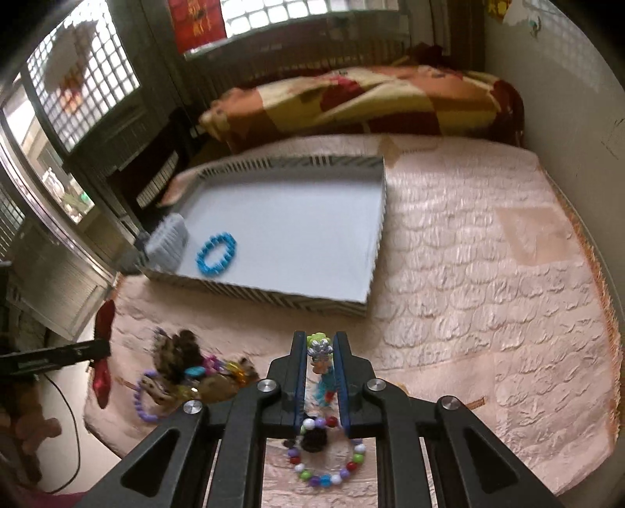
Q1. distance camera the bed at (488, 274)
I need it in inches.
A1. 8.5 inches or so.

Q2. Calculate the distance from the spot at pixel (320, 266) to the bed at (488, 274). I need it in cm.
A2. The distance is about 19.0 centimetres.

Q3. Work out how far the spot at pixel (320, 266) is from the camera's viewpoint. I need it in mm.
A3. I'd say 258 millimetres.

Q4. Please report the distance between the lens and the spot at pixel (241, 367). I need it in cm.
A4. Around 20.2 centimetres.

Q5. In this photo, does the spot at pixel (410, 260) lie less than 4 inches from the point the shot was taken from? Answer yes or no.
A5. no

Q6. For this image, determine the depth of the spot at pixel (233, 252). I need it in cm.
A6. Somewhere near 28.9 centimetres.

